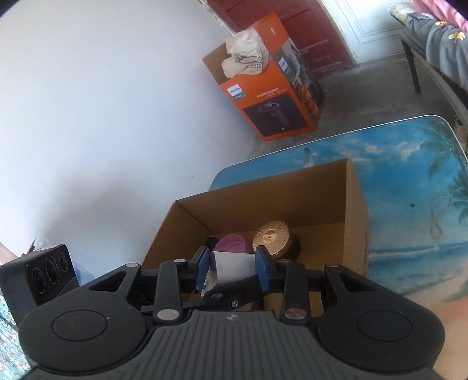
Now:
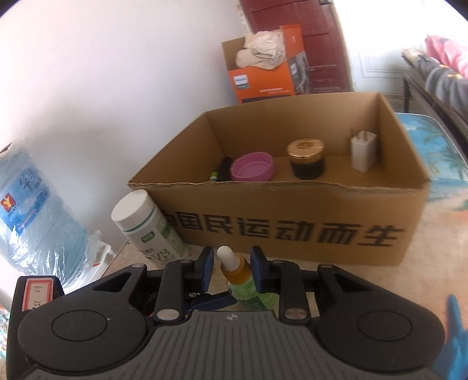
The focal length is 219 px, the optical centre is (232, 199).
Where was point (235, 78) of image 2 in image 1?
[228, 90]
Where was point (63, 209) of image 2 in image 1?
hidden
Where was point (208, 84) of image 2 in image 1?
[204, 104]
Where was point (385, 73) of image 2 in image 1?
[381, 33]
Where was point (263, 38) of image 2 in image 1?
[242, 39]
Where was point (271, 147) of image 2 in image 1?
[248, 223]
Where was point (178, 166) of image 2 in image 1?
hidden
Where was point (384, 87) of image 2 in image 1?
[385, 49]
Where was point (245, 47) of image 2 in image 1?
[228, 53]
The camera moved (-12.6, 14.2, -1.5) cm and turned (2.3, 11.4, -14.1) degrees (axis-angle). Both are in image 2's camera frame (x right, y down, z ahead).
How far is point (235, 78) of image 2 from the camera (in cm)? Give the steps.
Match in image 1: (228, 90)
Lens distortion: too large to triangulate
Estimated depth ≈ 124.8 cm
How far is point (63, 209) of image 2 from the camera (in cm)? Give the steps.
Match in image 1: hidden, so can't triangulate
Estimated depth ≈ 45.8 cm
